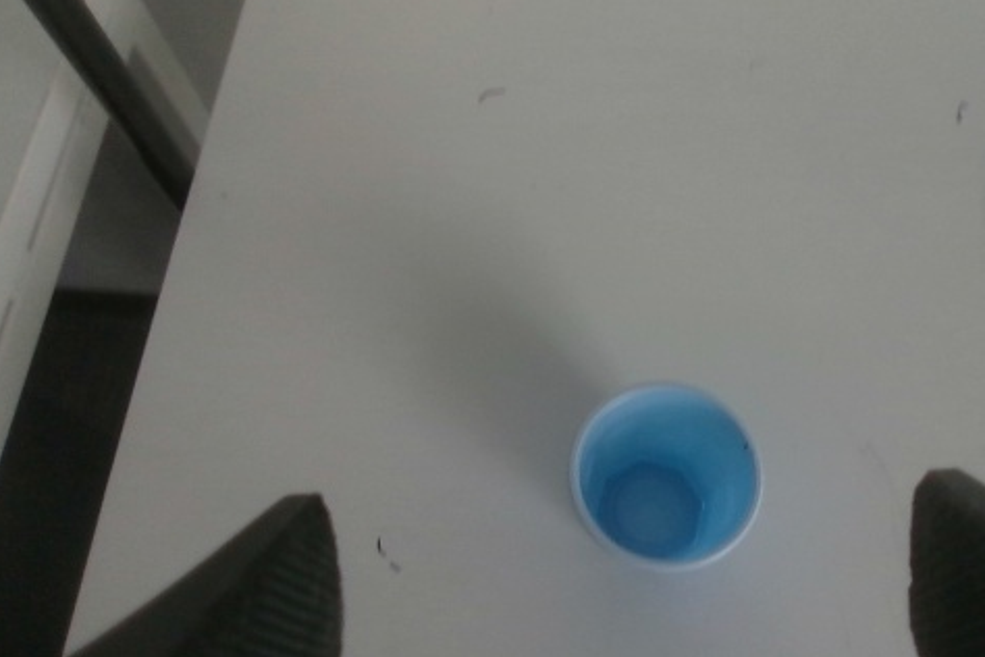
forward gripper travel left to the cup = 0.26 m
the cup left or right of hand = Right
